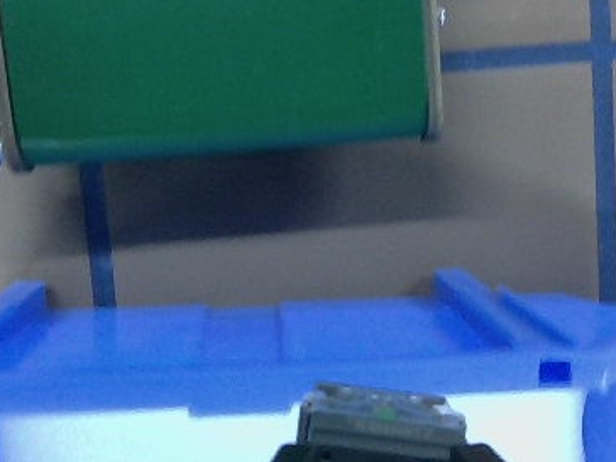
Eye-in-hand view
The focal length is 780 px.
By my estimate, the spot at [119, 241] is 0.36 meters from the camera.
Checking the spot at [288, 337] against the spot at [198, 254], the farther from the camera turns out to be the spot at [198, 254].
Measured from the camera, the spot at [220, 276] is 0.36 meters away.
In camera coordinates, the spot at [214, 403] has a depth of 0.23 meters.
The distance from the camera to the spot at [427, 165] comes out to 0.36 meters.
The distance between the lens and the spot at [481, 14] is 0.35 meters.
